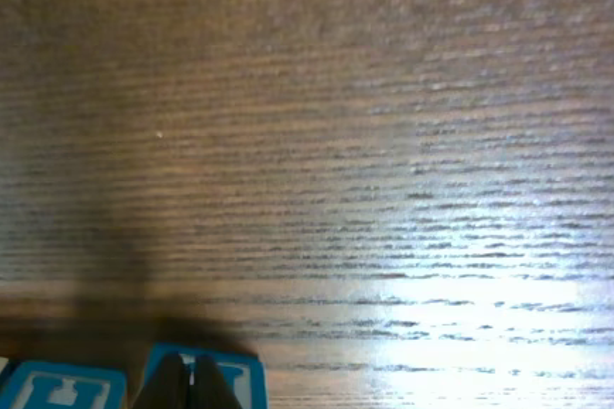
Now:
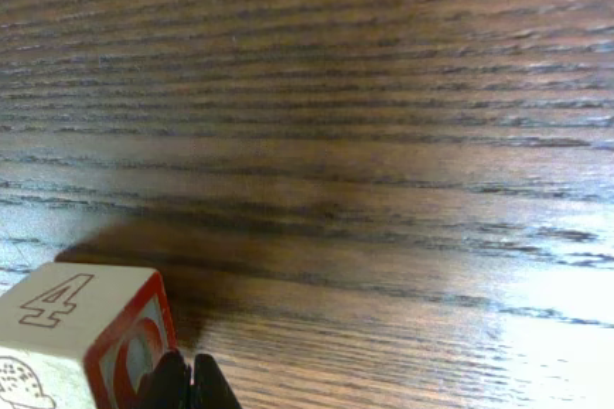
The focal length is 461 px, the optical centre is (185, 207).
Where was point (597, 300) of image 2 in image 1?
[422, 357]
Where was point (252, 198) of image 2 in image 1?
[211, 317]
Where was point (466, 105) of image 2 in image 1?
[344, 256]
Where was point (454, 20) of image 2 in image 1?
[334, 211]
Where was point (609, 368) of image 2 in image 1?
[432, 393]
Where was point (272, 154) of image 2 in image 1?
[225, 289]
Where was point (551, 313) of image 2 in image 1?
[400, 367]
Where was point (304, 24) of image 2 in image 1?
[244, 211]
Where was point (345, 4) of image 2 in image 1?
[270, 201]
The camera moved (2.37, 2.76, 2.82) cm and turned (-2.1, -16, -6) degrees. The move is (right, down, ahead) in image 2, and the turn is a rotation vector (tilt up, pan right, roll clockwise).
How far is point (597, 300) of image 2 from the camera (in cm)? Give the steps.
Match in image 1: (422, 357)
Lens distortion: small
Without the rotation = (422, 357) rotated by (2.1, 16, 6) degrees = (591, 404)
Shift in y = 404 - 300 = 104 px
Pixels from centre = 404 - 207 = 197 px
Depth = (focal length * move down - pixels from centre * move ahead) / shift = (461 * 2.76 - 197 * 2.82) / 104 = (1272.36 - 555.54) / 104 = 716.82 / 104 = 6.9 cm
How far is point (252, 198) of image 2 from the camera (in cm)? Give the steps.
Match in image 1: (211, 317)
Lens distortion: small
Without the rotation = (211, 317) rotated by (2.1, 16, 6) degrees = (333, 314)
Shift in y = 314 - 198 = 116 px
Pixels from centre = 314 - 207 = 107 px
Depth = (focal length * move down - pixels from centre * move ahead) / shift = (461 * 2.76 - 107 * 2.82) / 116 = (1272.36 - 301.74) / 116 = 970.62 / 116 = 8.4 cm
